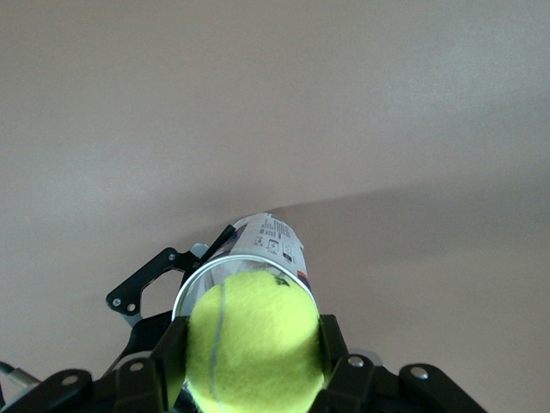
* **the spot at 345,43 camera depth:** 0.331 meters.
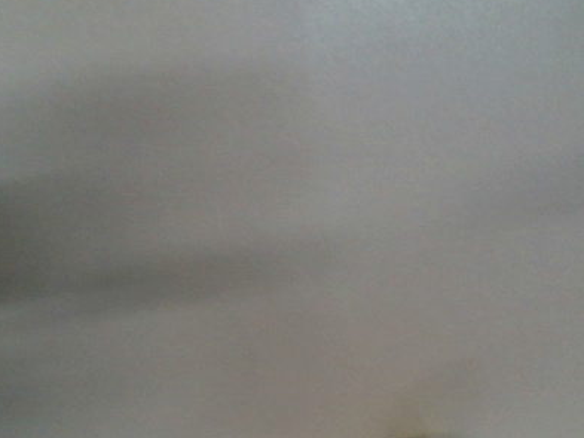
* **the spot at 135,52 camera depth:** 0.344 meters.
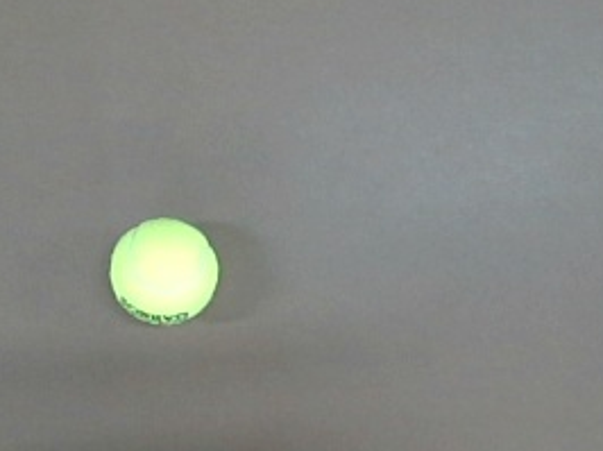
* **the spot at 549,318 camera depth:** 0.587 meters.
